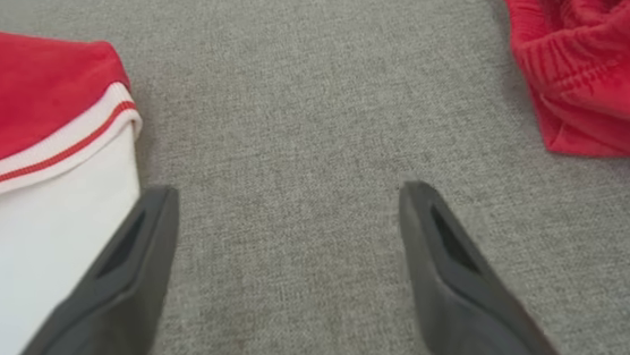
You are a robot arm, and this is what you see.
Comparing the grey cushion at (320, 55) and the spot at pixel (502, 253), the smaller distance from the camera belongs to the spot at pixel (502, 253).
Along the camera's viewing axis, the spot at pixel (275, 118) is 191 mm out.
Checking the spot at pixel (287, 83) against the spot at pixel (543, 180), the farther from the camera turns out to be the spot at pixel (287, 83).
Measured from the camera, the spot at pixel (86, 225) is 164 mm away.
